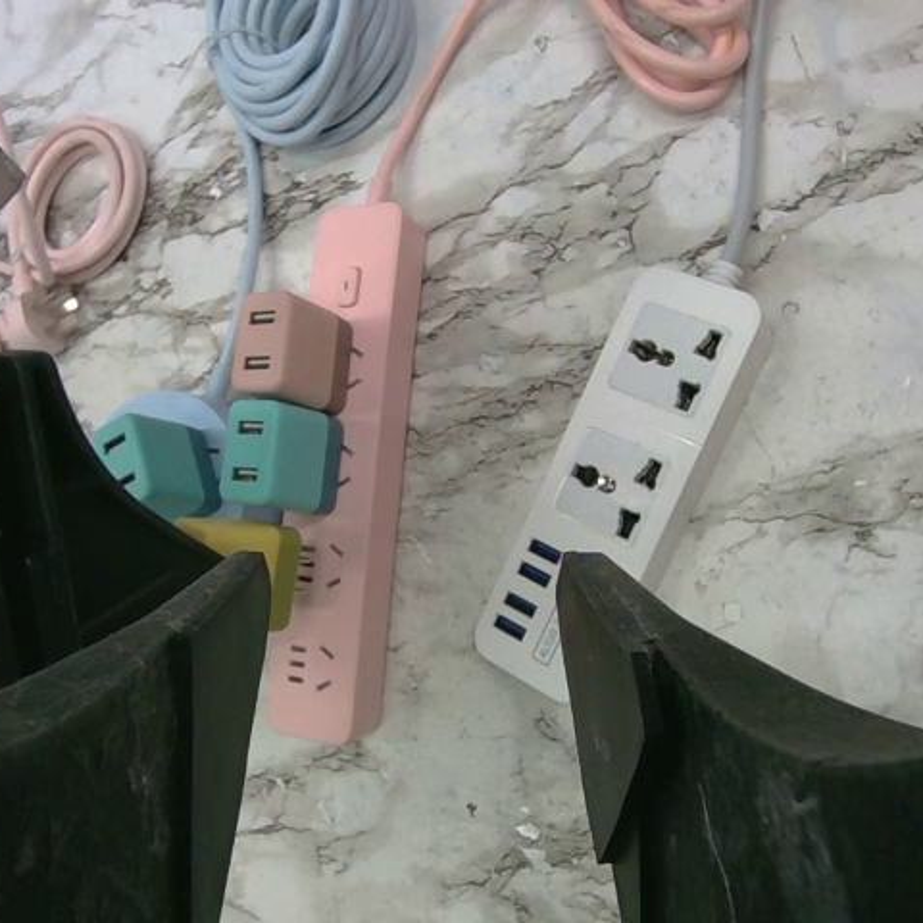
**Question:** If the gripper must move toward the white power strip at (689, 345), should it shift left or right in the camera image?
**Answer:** right

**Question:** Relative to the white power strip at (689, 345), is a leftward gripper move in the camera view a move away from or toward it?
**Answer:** away from

